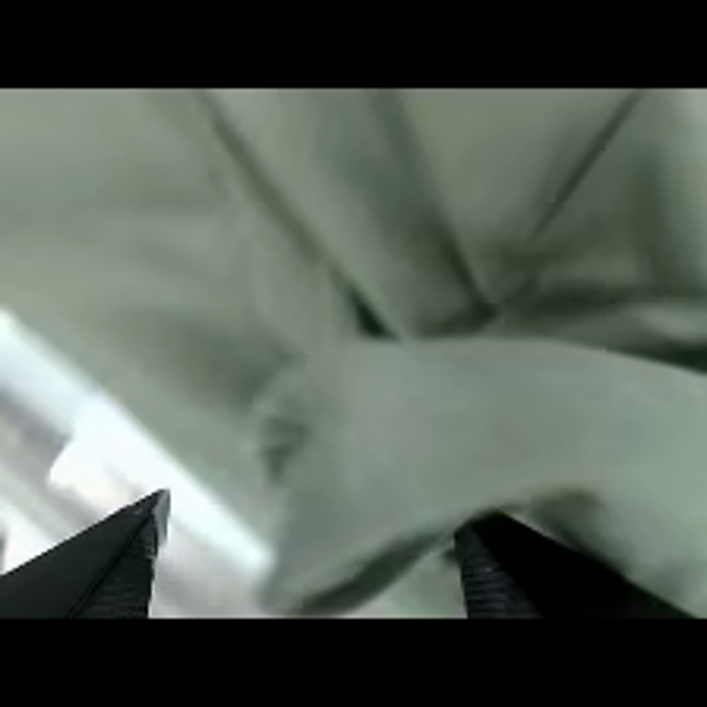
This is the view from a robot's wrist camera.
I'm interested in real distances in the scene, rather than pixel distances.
Straight-line distance, the spot at (130, 440) to the spot at (96, 424): 2.5 cm.
Of the two, the spot at (64, 475) and the spot at (71, 569), the farther is the spot at (64, 475).
The 3D distance between the spot at (64, 475) and the spot at (36, 553) comes to 6.9 cm.
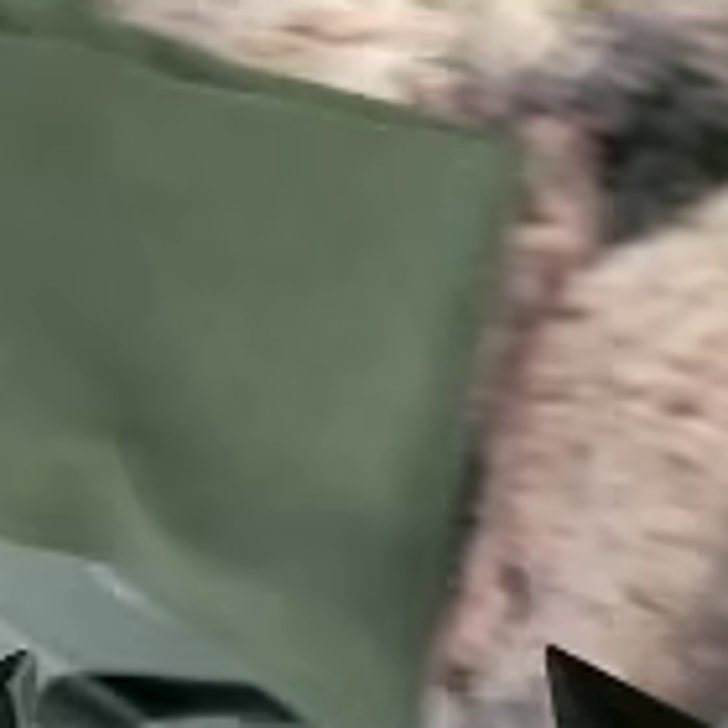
Straight-line distance, the spot at (678, 465) to the spot at (288, 579): 12.1 cm.
Of the two, the spot at (137, 106) and the spot at (678, 465), the farther is the spot at (137, 106).
The 3D distance between the spot at (371, 455) and the spot at (137, 106) comes to 11.0 cm.
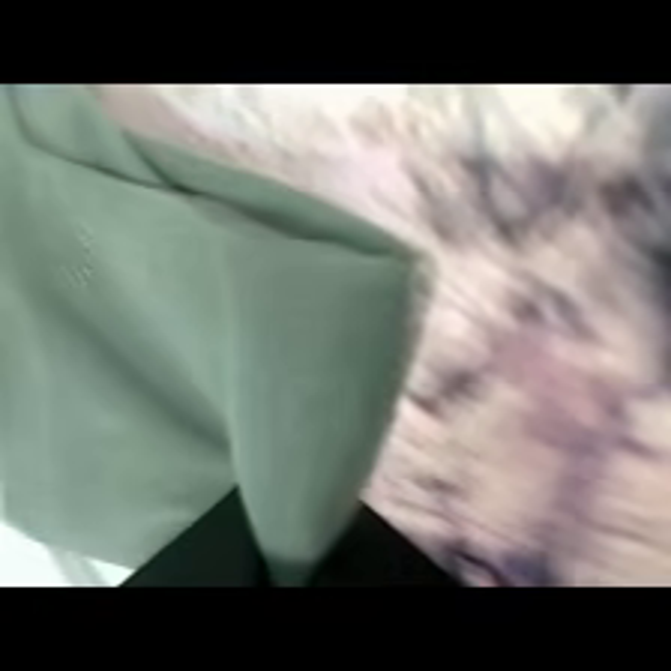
Straight-line distance, the spot at (211, 564) to the spot at (184, 546): 1.1 cm.
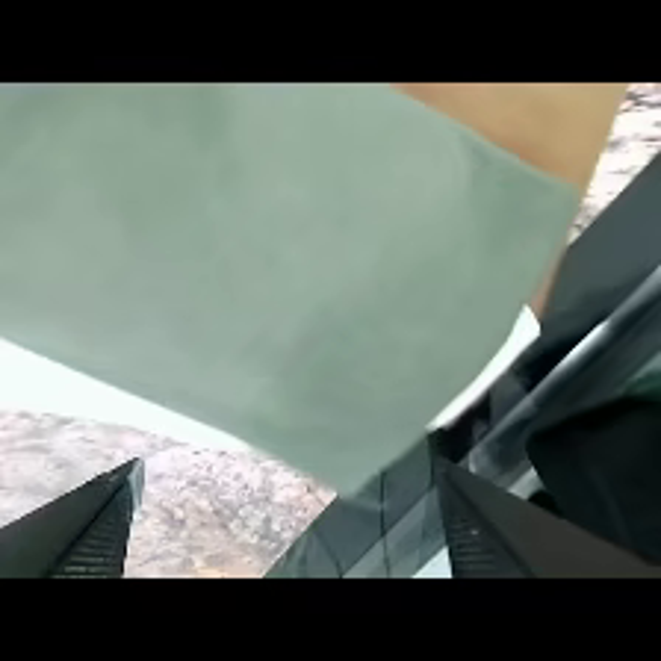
Straight-line distance, the spot at (544, 532) to the spot at (603, 562): 1.5 cm.
